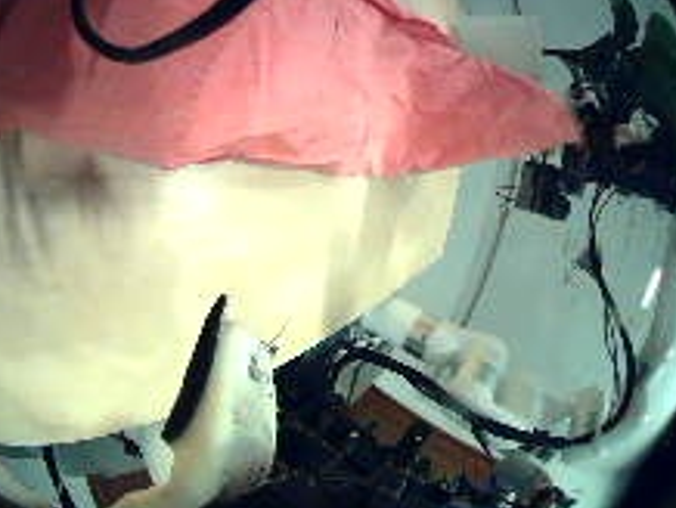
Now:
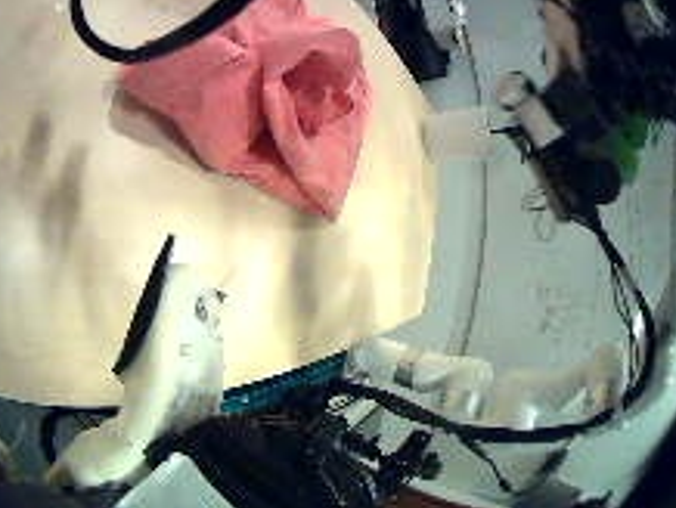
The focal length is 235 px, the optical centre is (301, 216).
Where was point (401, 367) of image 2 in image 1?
[413, 337]
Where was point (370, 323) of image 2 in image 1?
[381, 288]
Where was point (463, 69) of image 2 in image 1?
out of view
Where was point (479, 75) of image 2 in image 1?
out of view
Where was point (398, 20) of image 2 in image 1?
out of view
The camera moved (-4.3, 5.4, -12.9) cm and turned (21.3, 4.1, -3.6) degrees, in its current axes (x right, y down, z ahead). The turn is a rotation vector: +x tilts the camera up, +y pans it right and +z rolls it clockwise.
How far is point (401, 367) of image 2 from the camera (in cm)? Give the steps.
Same point in image 1: (413, 337)
Lens distortion: too large to triangulate
Depth ≈ 42.4 cm
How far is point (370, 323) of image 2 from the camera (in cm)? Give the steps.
Same point in image 1: (381, 288)
Lens distortion: too large to triangulate
Depth ≈ 48.3 cm
